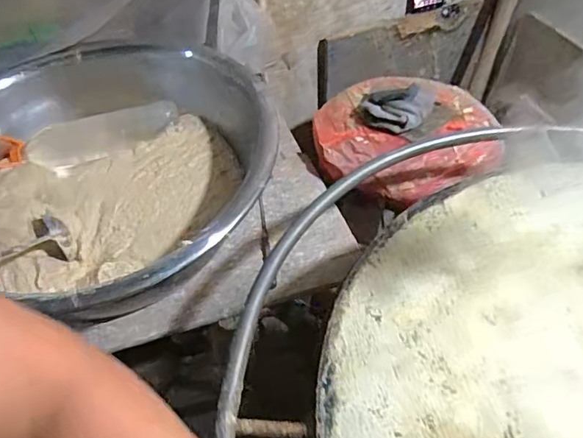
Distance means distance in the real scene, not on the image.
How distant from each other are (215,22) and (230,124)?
0.689 feet

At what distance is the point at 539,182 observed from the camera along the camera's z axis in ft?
2.114

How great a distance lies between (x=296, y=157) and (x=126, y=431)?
73.6 centimetres

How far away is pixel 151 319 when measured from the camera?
76.5cm

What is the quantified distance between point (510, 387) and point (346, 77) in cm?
87.2

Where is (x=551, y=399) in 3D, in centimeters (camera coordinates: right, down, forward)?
(22.0, 15.2, 48.6)

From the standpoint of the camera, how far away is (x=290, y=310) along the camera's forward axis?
143.7cm

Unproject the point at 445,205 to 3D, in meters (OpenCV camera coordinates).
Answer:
(0.178, -0.018, 0.624)

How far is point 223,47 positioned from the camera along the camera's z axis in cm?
98.2

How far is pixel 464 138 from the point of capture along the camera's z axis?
29.41 inches

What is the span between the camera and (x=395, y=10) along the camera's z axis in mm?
1122

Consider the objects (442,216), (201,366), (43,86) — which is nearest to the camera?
(442,216)

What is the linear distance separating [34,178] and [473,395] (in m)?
0.779

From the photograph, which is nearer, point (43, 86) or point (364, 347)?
point (364, 347)

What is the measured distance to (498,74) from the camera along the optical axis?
122.1cm

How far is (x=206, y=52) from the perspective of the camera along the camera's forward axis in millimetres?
960

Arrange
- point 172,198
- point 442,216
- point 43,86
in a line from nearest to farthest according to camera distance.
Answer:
point 442,216 → point 172,198 → point 43,86

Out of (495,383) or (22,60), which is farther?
(22,60)

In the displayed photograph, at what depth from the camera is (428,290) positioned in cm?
55.3

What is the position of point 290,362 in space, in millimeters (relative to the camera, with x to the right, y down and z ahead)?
(-9, 377, 1398)

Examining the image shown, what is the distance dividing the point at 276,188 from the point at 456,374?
509 mm

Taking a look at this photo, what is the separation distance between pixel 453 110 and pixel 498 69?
35.9 cm

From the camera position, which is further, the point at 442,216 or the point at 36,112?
the point at 36,112
